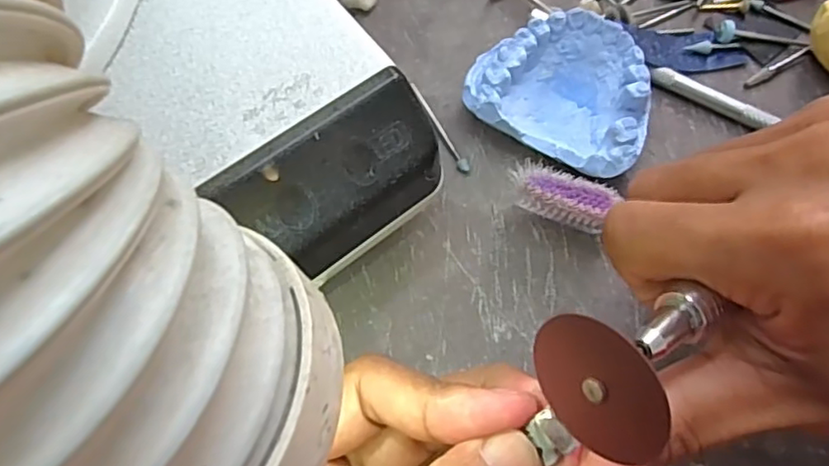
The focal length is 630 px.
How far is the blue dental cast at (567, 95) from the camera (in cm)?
24.7
